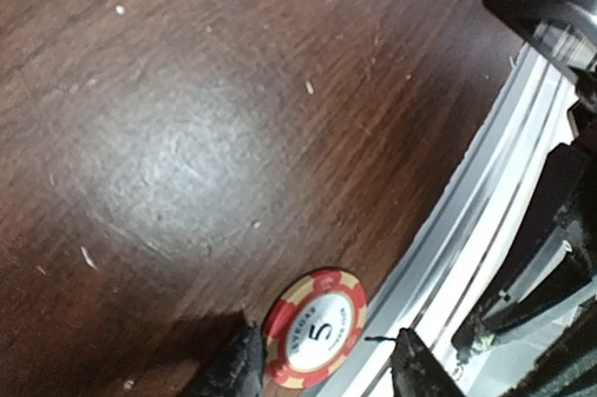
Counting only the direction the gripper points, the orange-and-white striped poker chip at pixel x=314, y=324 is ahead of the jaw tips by 1.3 centimeters.
